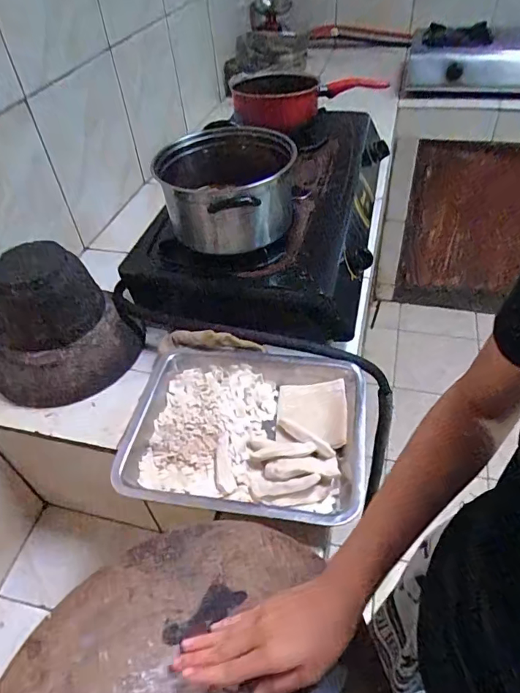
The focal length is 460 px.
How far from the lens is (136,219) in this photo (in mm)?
1091

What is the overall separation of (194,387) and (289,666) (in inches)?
15.36

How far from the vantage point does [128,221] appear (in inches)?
42.64

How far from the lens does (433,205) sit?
1746 mm

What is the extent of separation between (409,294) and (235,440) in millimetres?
1596

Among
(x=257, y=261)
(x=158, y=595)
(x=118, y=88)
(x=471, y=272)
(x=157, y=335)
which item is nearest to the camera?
(x=158, y=595)

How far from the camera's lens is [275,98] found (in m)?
0.921

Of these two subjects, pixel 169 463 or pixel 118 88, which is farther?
pixel 118 88

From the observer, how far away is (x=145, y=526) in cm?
84.5

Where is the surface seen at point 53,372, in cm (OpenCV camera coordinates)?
(-30.6, 3.9, 68.7)

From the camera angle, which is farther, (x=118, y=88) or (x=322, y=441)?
(x=118, y=88)

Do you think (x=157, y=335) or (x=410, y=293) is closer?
(x=157, y=335)

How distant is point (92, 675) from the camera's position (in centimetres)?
41.0

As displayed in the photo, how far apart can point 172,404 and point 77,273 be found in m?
0.255

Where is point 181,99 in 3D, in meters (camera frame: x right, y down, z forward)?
(-0.307, -0.960, 1.801)

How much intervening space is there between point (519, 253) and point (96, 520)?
1.710m

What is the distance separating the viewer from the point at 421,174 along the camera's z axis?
1.679m

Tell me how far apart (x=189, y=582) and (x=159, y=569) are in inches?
1.38

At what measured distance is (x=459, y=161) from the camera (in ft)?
5.337

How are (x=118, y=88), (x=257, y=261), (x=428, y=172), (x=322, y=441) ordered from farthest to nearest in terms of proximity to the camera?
(x=428, y=172)
(x=118, y=88)
(x=257, y=261)
(x=322, y=441)

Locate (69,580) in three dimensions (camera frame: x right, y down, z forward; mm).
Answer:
(-331, 408, 806)

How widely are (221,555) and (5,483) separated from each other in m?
0.500

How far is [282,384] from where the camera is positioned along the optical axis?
0.695 m
